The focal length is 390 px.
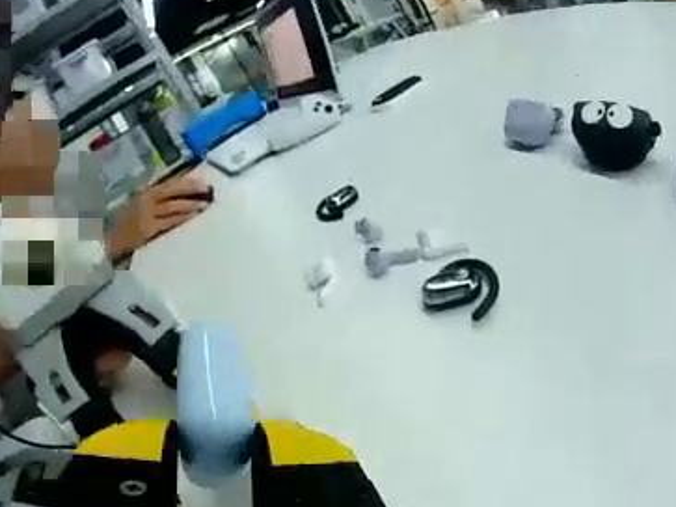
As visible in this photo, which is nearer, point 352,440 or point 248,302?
point 352,440

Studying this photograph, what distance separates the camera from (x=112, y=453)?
0.073 m

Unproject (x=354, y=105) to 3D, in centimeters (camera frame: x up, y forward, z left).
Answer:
(27.0, 69.5, -4.1)

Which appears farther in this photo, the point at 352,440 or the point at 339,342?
the point at 339,342

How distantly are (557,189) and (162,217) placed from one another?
494 mm

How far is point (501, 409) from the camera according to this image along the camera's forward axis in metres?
0.142

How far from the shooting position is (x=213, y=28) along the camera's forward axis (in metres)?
5.059

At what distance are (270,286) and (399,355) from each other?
13.2cm

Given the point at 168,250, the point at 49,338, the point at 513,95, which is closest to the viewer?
the point at 49,338

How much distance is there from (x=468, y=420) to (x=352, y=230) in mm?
194

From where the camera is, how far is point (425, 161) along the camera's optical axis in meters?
0.366

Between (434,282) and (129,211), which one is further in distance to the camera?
(129,211)

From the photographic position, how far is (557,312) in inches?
6.58

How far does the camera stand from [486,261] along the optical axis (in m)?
0.218

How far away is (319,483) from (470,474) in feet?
0.260

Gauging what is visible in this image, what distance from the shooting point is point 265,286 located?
0.294m

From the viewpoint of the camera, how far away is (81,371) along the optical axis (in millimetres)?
173

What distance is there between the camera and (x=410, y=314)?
211 millimetres

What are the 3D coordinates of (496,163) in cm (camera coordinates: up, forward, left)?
(7.1, 30.4, -13.6)

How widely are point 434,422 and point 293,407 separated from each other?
7.2 centimetres

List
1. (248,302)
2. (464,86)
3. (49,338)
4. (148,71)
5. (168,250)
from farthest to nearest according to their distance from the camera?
(148,71)
(464,86)
(168,250)
(248,302)
(49,338)

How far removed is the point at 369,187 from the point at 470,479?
11.18 inches

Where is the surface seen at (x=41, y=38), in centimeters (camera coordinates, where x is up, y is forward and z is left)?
(127.7, 153.1, 161.3)
